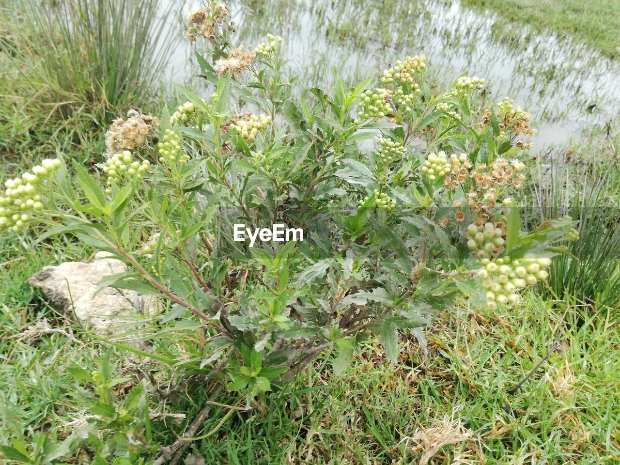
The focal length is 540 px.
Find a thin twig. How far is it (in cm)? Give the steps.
Position in the image: (537, 366)
Opposite edges: (510, 394), (560, 341)
Size in pixels = sqrt((560 - 510)^2 + (394 - 341)^2) = 73 px
Actual size ≈ 12.7 cm
Depth = focal length * actual size / size in pixels = 540 * 12.7 / 73 = 93.9 cm
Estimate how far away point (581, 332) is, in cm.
107.9
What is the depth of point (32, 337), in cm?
99.5
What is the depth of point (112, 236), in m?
0.601
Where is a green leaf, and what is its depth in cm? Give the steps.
Position in the image: (89, 186)
Opposite edges: (73, 160), (103, 209)
Size in pixels = sqrt((103 - 73)^2 + (209 - 160)^2) = 57 px
Actual size ≈ 6.2 cm
Depth = focal length * actual size / size in pixels = 540 * 6.2 / 57 = 58.7 cm
